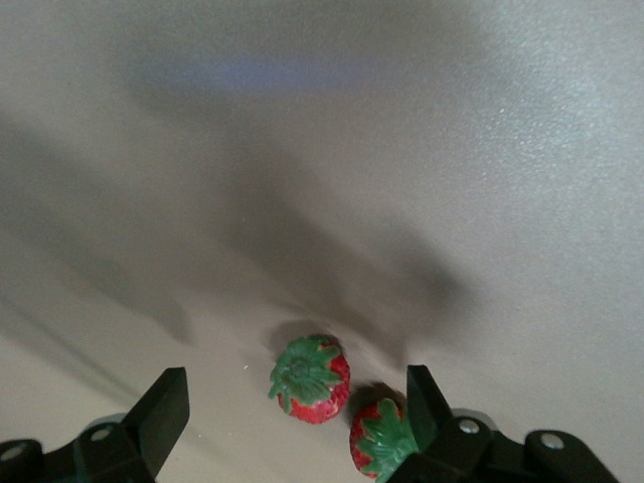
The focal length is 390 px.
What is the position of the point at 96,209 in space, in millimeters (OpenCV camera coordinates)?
(-93, -13, 157)

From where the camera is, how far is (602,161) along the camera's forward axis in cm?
11.7

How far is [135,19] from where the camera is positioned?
123mm

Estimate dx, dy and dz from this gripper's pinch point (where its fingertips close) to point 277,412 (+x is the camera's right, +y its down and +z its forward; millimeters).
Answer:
(-12, 22, 24)

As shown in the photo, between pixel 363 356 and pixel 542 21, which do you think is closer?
pixel 542 21

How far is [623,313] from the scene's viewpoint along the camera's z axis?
13.6 cm

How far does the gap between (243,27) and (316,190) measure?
56 millimetres

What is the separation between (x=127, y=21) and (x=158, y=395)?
125 millimetres

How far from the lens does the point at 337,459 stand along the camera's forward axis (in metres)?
0.195

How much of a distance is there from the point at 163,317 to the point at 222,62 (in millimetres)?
112

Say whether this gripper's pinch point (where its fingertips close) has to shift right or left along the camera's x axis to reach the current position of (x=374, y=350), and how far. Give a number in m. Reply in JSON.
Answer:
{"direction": "right", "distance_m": 0.032}

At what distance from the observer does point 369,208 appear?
0.136 metres

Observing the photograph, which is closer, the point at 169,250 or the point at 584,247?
the point at 584,247

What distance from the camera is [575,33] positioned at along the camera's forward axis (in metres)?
0.105

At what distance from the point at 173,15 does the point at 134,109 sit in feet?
0.114

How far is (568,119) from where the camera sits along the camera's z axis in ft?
0.373

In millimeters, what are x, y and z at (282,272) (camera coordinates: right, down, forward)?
(-17, 11, 154)

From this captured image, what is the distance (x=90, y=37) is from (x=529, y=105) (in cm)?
14.2

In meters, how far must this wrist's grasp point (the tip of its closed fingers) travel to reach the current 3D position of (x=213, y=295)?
0.052

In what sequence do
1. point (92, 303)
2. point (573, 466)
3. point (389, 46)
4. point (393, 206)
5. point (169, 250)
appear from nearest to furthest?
point (573, 466)
point (389, 46)
point (393, 206)
point (169, 250)
point (92, 303)

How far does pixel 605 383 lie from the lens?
0.489 feet

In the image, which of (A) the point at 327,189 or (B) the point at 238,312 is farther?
(B) the point at 238,312

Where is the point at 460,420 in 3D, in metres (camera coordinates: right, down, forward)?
(0.040, 0.052, 0.113)

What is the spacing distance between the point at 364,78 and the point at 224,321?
11.3 centimetres

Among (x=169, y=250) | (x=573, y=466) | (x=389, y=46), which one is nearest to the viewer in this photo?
(x=573, y=466)

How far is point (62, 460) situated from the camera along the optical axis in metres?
0.102

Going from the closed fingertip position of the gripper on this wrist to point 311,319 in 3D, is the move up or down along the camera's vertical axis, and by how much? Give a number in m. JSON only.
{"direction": "up", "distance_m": 0.028}
